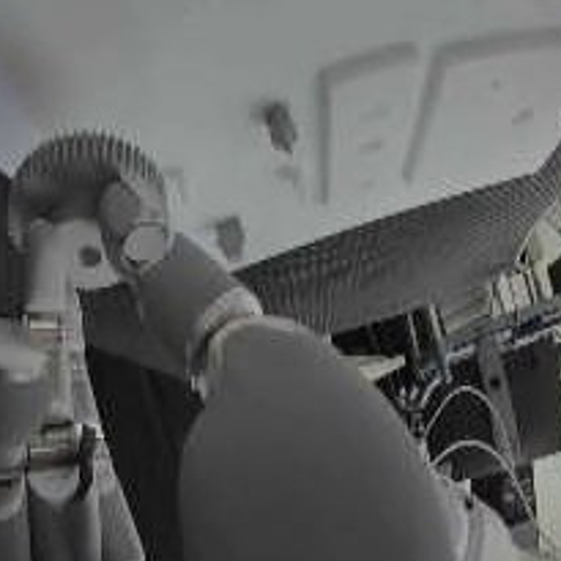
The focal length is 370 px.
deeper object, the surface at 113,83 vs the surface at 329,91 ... The surface at 329,91.
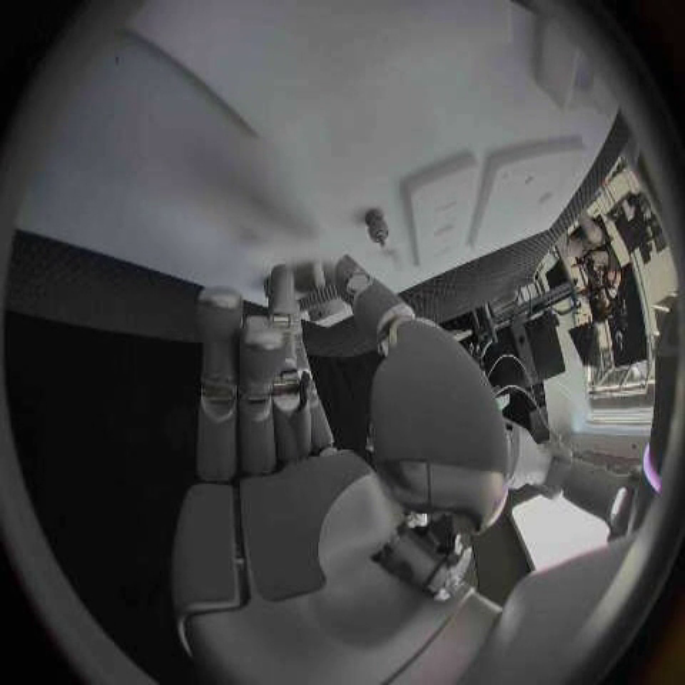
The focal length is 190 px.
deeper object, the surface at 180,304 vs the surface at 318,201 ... The surface at 180,304.
